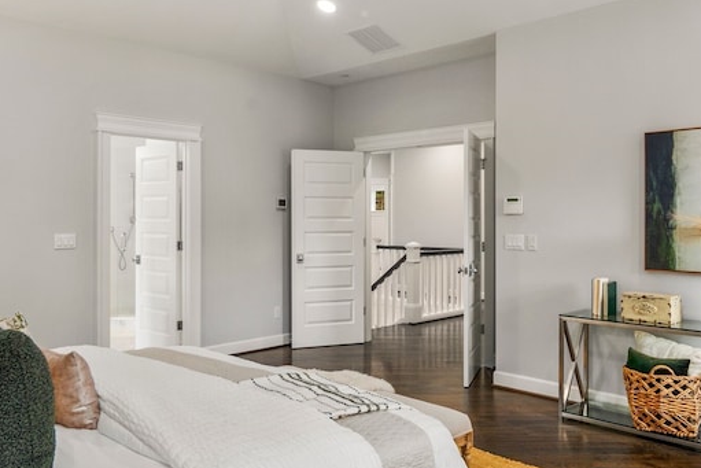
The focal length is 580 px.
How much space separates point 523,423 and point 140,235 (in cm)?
408

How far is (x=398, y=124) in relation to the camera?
6007 millimetres

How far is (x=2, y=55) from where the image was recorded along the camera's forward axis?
438cm

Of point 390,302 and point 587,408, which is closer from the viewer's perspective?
point 587,408

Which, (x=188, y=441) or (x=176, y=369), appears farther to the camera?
(x=176, y=369)

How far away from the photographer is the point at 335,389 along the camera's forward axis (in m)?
2.29

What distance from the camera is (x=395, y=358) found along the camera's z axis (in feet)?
18.4

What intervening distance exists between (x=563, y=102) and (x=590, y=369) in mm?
1940

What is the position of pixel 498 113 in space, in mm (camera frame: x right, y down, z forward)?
(1184, -964, 4612)

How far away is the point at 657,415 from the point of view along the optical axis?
3352mm

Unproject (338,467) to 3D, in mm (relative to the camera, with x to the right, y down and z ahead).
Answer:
(-35, 673, 1685)

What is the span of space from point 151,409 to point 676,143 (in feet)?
11.2

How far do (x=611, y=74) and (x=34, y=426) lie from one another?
12.8ft

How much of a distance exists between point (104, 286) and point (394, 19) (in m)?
3.24

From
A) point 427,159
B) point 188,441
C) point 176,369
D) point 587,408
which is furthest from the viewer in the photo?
point 427,159

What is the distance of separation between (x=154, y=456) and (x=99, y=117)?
12.5ft

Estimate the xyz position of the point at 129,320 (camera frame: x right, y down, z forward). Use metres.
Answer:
(-2.87, 1.13, 7.70)

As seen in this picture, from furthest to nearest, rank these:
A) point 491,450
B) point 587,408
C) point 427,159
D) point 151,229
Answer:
1. point 427,159
2. point 151,229
3. point 587,408
4. point 491,450

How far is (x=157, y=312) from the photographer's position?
5.75 meters

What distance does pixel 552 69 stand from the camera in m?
4.29

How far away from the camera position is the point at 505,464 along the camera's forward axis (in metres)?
3.01

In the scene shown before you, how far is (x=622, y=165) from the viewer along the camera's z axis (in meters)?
3.91

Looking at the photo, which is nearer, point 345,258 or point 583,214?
point 583,214
